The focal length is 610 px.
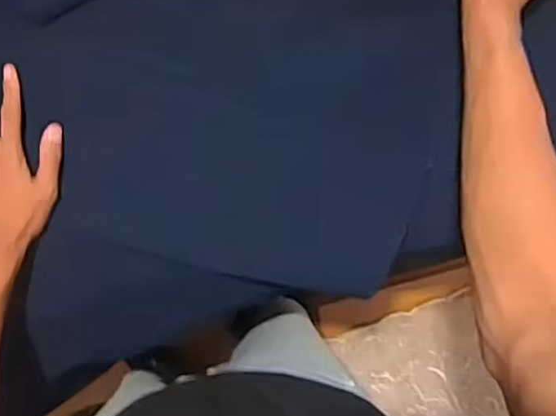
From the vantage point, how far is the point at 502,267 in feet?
1.441

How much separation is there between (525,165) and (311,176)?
0.247 m

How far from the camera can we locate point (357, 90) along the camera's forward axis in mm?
673

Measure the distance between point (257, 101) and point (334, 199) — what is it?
0.133m

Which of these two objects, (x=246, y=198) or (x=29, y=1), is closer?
(x=29, y=1)

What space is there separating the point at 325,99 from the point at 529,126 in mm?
235

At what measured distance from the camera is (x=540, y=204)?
444mm

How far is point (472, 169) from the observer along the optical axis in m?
0.481

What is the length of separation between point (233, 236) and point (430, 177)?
21.1 centimetres

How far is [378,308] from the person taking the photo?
1.067 meters

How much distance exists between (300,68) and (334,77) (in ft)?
0.129

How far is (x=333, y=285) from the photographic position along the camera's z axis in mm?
669

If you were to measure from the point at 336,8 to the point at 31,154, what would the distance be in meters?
0.343

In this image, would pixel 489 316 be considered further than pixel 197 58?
No

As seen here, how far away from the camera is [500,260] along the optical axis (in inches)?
17.38

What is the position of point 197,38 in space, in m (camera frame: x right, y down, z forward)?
(-0.082, -0.172, 0.610)

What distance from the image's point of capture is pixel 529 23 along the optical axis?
607mm

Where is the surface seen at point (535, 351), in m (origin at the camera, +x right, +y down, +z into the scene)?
(0.144, 0.081, 0.394)

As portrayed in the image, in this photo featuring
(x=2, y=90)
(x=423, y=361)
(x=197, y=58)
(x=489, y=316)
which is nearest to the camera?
(x=489, y=316)

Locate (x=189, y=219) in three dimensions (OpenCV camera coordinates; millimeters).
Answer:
(-95, 11, 645)

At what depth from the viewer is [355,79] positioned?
670 millimetres

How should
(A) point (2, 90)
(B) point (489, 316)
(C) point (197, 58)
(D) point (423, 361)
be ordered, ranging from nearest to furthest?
(B) point (489, 316), (A) point (2, 90), (C) point (197, 58), (D) point (423, 361)

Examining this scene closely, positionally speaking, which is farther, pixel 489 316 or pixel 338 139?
pixel 338 139
